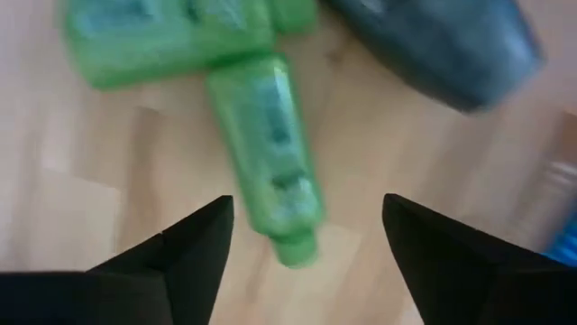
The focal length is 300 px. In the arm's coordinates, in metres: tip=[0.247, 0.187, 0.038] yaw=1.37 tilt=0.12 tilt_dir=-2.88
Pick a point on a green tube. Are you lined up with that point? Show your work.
Green tube: pixel (270, 154)
Where the gripper would land: (313, 192)
Gap right in the image ≈ -0.018 m
Gap up in the image ≈ 0.018 m
Image right, in the arm's axes = (cos(yaw), sin(yaw)) = (cos(1.37), sin(1.37)) = (0.199, 0.980)
Image up, in the arm's axes = (-sin(yaw), cos(yaw)) = (-0.980, 0.199)
Move = gap right × image right + gap up × image up = -0.018 × (0.199, 0.980) + 0.018 × (-0.980, 0.199) = (-0.021, -0.014) m
Target = tip + move = (0.247, 0.187) + (-0.021, -0.014) = (0.226, 0.173) m
Length of the move = √((-0.021)² + (-0.014)²) = 0.025 m
Lined up (within 0.02 m)? 0.025 ≥ 0.02, so no
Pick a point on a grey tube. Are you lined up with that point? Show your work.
Grey tube: pixel (441, 45)
Where the gripper would land: (313, 192)
Gap right in the image ≈ 0.043 m
Gap up in the image ≈ 0.059 m
Image right, in the arm's axes = (cos(yaw), sin(yaw)) = (cos(1.37), sin(1.37)) = (0.199, 0.980)
Image up, in the arm's axes = (-sin(yaw), cos(yaw)) = (-0.980, 0.199)
Move = gap right × image right + gap up × image up = 0.043 × (0.199, 0.980) + 0.059 × (-0.980, 0.199) = (-0.049, 0.054) m
Target = tip + move = (0.247, 0.187) + (-0.049, 0.054) = (0.198, 0.241) m
Length of the move = √((-0.049)² + 0.054²) = 0.073 m
Lined up (within 0.02 m)? 0.073 ≥ 0.02, so no
